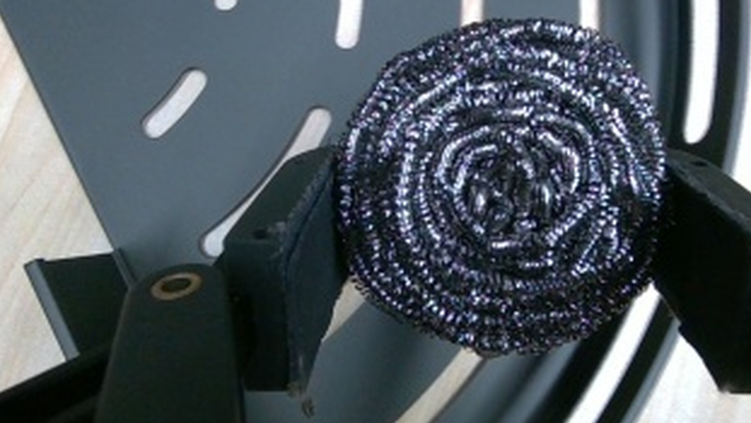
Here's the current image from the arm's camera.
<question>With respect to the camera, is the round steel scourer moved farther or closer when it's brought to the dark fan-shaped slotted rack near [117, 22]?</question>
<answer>farther</answer>
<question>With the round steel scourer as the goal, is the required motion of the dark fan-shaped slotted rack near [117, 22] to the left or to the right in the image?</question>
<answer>right</answer>
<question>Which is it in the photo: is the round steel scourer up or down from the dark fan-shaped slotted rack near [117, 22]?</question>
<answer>down</answer>
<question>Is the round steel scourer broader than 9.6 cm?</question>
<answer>no</answer>
